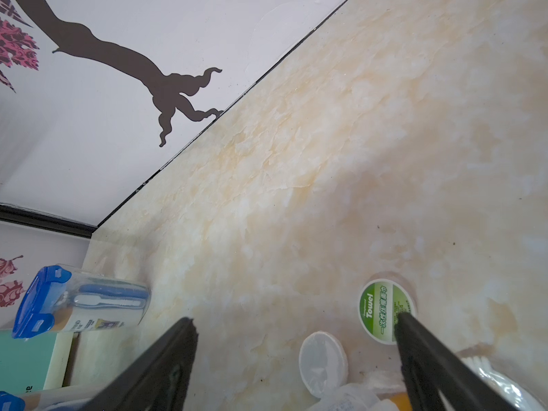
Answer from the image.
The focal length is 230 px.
Robot, is the green-topped tub at (387, 311) under 6 cm from your finger tips?
No.

Give the lateral move that would center the gripper on the round white tub at (322, 363).
Right: 2.4 cm.

Advance the TCP 3 cm along its approach direction: would it remain short of the round white tub at (322, 363)?
Yes.

Looking through the gripper camera, what's the vertical distance between the gripper's aim line and the round white tub at (322, 363)?
Down: 12.9 cm.

